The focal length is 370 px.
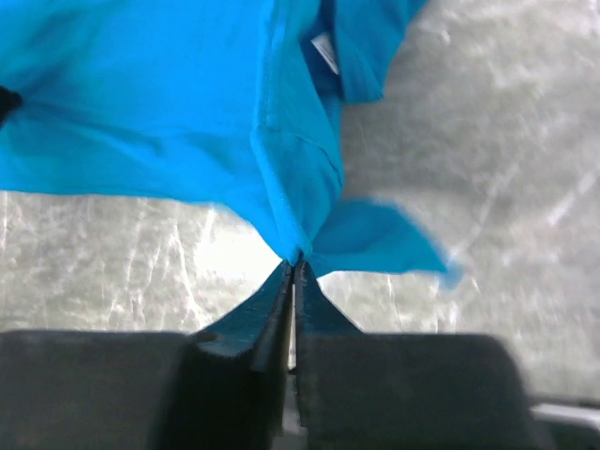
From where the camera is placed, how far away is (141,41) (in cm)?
35.4

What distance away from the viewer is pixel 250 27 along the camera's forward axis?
319 mm

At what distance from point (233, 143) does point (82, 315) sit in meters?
0.293

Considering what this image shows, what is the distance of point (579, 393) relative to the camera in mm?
281

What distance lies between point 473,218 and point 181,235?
274 millimetres

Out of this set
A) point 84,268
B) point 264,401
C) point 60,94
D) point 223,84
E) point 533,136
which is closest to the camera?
point 264,401

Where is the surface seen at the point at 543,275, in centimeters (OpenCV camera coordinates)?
(17.9, 3.9, 27.6)

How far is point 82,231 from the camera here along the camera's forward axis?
41.8 centimetres

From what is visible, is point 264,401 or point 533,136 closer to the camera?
point 264,401

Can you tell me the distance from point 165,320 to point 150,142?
0.189 meters

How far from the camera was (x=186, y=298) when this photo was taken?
0.386 m

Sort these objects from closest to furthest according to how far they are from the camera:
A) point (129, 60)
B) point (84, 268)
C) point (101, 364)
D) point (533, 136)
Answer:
point (101, 364)
point (533, 136)
point (129, 60)
point (84, 268)

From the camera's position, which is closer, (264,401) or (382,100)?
(264,401)

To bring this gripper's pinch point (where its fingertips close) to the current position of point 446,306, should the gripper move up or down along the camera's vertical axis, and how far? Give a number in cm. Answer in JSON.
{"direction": "down", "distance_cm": 4.9}

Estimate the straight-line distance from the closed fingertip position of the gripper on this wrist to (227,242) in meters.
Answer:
0.222

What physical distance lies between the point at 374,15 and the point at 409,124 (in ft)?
0.276

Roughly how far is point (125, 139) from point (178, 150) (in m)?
0.064

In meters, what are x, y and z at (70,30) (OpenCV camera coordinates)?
(-0.246, -0.201, 0.378)

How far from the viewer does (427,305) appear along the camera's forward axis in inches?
12.08

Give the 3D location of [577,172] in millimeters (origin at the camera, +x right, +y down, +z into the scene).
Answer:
(192, -37, 259)

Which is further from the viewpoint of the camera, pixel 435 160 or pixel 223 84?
pixel 223 84

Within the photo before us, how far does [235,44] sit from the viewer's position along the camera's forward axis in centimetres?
32.6

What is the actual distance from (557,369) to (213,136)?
351 mm

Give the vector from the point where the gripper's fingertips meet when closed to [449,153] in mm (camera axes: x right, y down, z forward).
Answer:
(115, -73, 135)

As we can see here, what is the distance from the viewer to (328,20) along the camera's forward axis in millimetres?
263

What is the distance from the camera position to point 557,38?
0.251m

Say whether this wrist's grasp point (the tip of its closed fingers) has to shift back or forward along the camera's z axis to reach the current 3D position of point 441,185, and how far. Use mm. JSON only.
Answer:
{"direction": "forward", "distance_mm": 140}
